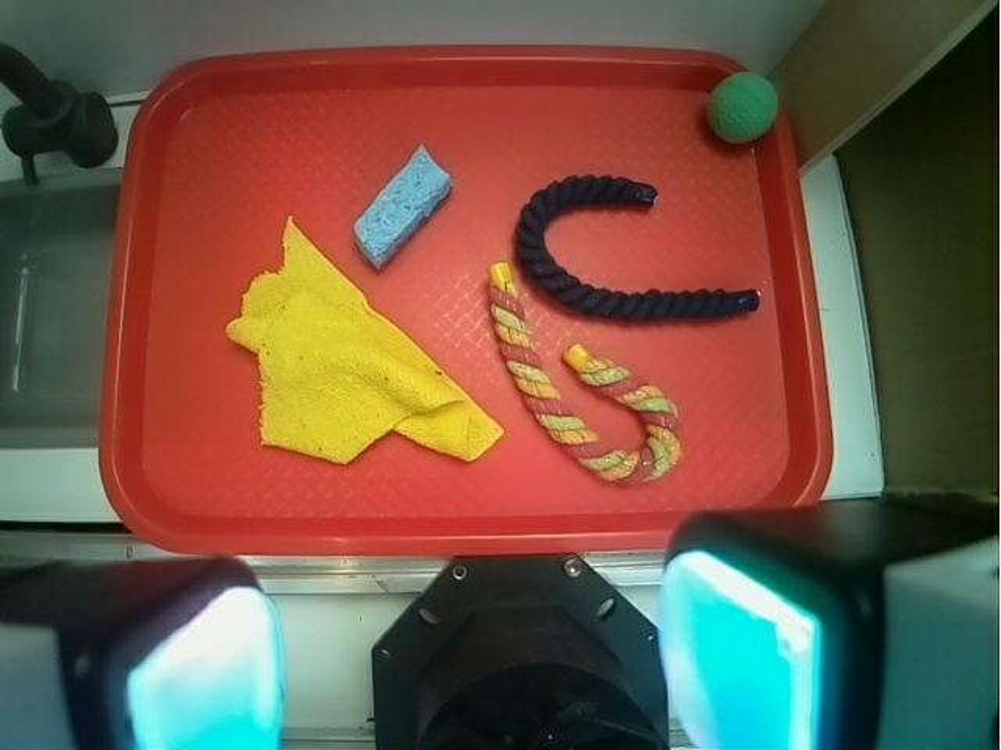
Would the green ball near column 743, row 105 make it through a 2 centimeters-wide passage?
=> No.
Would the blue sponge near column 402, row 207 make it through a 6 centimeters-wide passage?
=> Yes.
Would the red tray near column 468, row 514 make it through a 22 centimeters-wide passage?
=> No.
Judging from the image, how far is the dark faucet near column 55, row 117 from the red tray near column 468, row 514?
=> 32.8 centimeters.
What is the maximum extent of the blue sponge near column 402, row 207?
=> 6.5 centimeters.
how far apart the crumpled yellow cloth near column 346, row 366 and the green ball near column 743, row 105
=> 26.6 centimeters.
